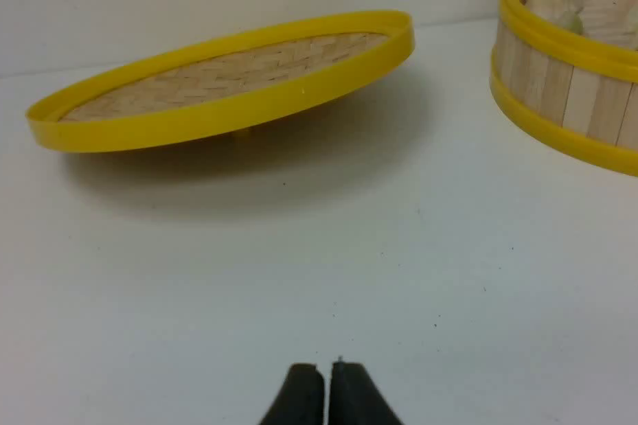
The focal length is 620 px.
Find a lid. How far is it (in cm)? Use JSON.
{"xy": [221, 85], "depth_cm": 45.6}
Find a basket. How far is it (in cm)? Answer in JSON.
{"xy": [599, 103], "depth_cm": 35.5}
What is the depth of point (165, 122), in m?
0.31
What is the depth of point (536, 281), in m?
0.31
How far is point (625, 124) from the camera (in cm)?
35.1
